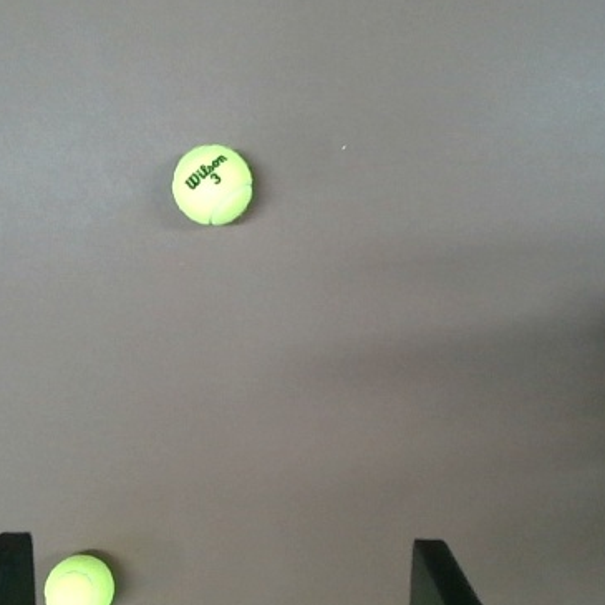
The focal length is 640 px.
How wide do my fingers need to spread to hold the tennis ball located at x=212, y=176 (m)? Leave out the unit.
0.066
